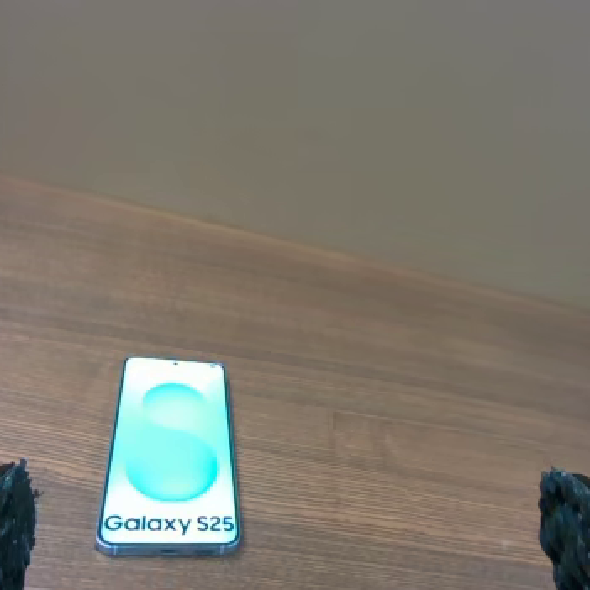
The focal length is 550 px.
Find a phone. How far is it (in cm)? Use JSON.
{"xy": [168, 510], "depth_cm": 27.6}
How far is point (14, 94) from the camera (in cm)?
54.0
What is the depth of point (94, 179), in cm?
58.7
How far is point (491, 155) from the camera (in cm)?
58.3
